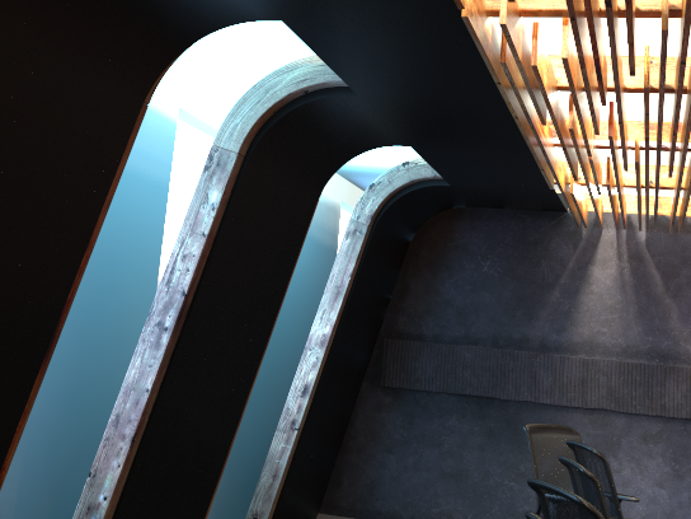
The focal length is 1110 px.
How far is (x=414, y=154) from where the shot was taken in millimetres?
11281

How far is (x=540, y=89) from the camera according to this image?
5415 mm

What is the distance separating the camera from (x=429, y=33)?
502 centimetres

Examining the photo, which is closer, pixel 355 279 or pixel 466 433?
pixel 355 279

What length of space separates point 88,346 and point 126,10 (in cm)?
339

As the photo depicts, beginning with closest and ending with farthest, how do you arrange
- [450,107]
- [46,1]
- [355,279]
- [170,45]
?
[46,1] → [170,45] → [450,107] → [355,279]

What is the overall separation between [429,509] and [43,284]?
22.2 ft

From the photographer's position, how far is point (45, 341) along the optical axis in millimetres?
5090

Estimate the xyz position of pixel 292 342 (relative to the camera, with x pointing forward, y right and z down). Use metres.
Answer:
(11.77, -0.55, 0.83)

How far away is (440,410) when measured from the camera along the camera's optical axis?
11.0 metres

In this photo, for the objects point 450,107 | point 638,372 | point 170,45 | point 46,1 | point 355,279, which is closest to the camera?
point 46,1

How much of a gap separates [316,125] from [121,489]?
94.7 inches

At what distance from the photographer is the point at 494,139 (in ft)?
24.3

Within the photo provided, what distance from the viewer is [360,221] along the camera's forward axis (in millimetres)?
9682

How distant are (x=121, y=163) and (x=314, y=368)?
472cm

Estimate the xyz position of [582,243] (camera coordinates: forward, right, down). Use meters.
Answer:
(10.83, 2.25, -0.17)

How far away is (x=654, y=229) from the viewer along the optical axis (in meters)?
10.4

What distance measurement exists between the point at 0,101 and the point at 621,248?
25.3 feet

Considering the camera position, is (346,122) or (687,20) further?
(346,122)

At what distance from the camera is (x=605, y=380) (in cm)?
1066

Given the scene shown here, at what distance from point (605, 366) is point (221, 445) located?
14.0 ft

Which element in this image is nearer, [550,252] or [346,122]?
[346,122]

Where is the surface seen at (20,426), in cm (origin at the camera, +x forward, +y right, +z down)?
(521, -147, 74)
